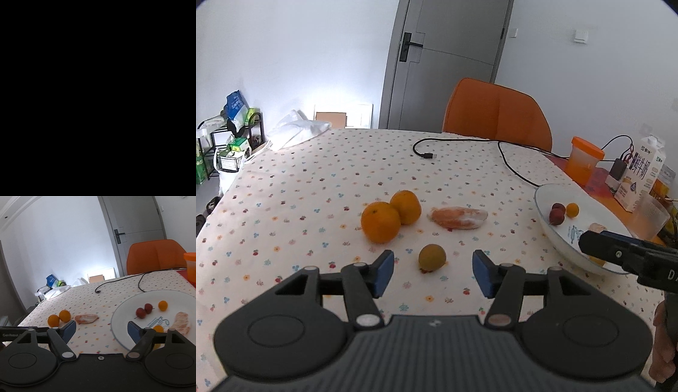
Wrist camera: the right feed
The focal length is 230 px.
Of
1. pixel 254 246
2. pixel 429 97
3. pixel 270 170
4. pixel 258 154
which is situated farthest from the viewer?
pixel 429 97

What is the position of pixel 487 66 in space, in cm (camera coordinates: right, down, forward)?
(43.5, -110.5, 156.2)

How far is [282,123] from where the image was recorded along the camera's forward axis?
1.213 meters

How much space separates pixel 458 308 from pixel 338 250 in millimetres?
129

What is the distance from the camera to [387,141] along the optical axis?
17.99 inches

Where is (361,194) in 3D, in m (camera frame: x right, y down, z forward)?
(-0.098, -0.009, 0.291)

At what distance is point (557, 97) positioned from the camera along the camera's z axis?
1050 millimetres

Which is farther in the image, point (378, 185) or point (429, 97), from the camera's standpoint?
point (429, 97)

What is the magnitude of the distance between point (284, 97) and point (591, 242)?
190.2 centimetres

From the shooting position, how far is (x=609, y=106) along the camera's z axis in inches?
28.83

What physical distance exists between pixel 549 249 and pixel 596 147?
0.417m

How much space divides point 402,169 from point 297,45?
1.591 metres

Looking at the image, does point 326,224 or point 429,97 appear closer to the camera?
point 326,224

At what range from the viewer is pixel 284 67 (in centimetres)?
115.7

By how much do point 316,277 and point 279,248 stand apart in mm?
157

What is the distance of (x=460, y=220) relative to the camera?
26.2 cm

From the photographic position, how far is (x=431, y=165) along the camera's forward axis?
39.9cm

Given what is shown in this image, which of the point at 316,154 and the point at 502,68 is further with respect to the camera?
the point at 502,68

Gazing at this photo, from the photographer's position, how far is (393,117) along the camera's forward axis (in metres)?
1.650

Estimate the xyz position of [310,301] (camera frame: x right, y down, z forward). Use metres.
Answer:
(-0.042, 0.034, 0.063)

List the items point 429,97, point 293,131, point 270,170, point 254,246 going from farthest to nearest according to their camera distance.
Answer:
point 429,97
point 293,131
point 270,170
point 254,246

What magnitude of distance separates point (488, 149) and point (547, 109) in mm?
917

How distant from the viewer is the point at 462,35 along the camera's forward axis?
4.482 feet
